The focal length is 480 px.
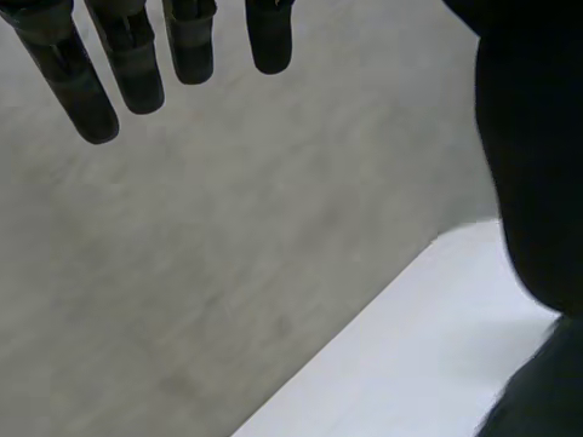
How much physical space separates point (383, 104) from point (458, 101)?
25.2cm

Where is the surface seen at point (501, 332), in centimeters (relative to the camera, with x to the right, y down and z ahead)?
(23.0, 12.5, 51.8)

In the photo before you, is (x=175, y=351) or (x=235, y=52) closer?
(x=175, y=351)

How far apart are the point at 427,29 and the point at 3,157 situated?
91.4 cm

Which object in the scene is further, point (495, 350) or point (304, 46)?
point (304, 46)

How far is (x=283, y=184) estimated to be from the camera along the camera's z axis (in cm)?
78.4

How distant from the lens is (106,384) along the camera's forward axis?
568 millimetres

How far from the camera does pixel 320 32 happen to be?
90.8 centimetres

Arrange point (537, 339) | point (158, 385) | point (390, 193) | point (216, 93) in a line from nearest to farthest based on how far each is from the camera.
point (537, 339), point (158, 385), point (216, 93), point (390, 193)

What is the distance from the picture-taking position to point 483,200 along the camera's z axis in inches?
42.65

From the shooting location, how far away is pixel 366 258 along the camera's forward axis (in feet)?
2.799

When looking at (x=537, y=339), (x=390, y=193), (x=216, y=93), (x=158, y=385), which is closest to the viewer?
(x=537, y=339)

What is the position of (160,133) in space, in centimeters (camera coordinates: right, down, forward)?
(-18.7, -12.1, 68.3)

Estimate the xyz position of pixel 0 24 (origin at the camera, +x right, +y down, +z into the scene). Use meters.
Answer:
(-0.360, -0.240, 0.593)

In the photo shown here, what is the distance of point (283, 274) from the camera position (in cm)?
74.7

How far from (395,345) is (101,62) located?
21.67 inches

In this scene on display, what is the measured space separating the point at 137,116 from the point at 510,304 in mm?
545

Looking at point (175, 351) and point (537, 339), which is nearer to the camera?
point (537, 339)

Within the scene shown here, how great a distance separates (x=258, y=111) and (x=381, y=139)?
273 mm

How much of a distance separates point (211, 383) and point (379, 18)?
79.9cm

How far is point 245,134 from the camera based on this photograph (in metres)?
0.763

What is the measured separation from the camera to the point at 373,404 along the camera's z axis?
518 millimetres

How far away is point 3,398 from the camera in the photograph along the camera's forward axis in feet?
1.660
